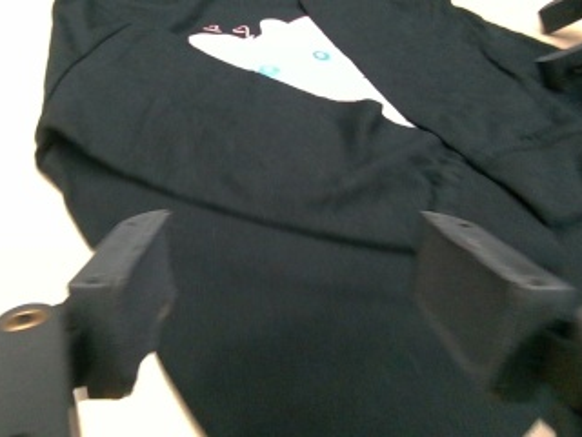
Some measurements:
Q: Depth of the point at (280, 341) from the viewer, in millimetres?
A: About 161 mm.
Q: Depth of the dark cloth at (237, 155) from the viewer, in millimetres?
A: About 224 mm.
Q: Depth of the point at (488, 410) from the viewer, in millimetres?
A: About 155 mm.
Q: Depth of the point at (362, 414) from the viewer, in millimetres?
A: About 148 mm.
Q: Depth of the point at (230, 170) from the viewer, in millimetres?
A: About 217 mm.
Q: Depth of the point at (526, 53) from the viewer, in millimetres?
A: About 327 mm.
